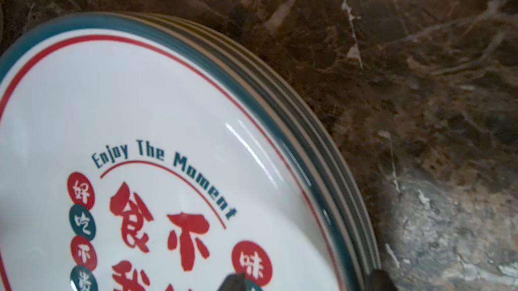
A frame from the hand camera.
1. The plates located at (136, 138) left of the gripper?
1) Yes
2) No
1
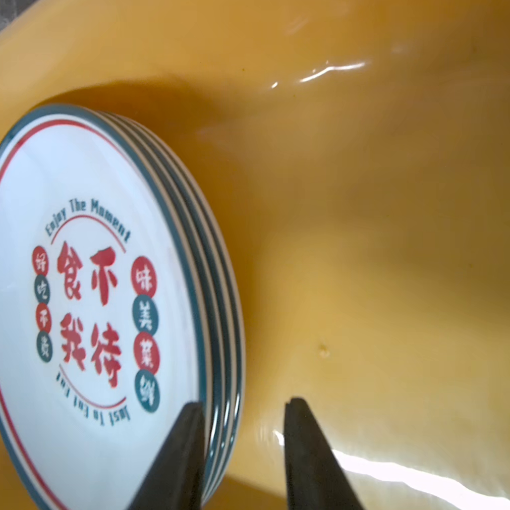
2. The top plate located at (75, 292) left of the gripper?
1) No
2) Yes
2
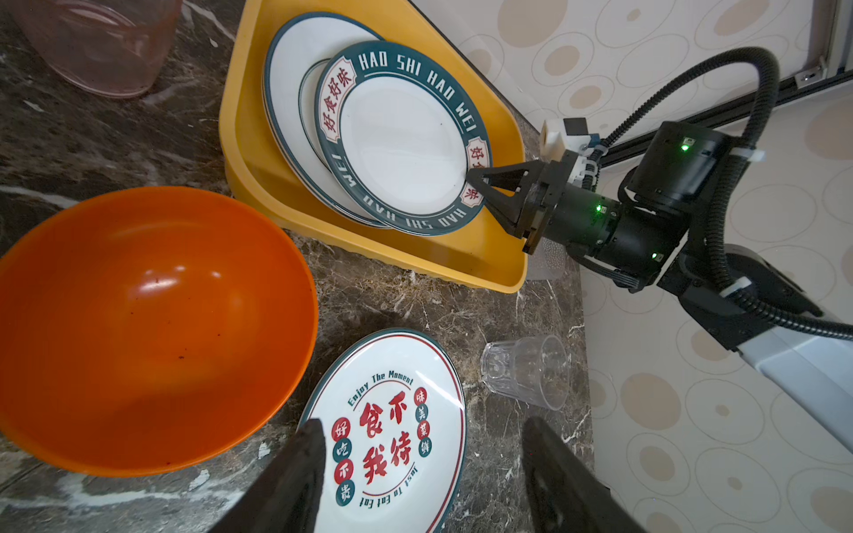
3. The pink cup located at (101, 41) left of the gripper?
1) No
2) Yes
2
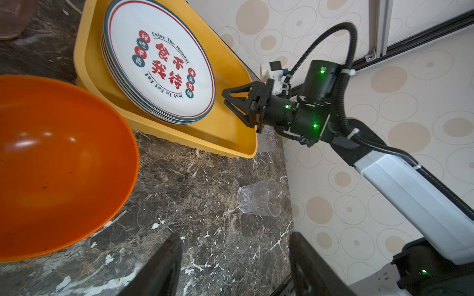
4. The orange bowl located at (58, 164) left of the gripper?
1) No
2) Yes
2
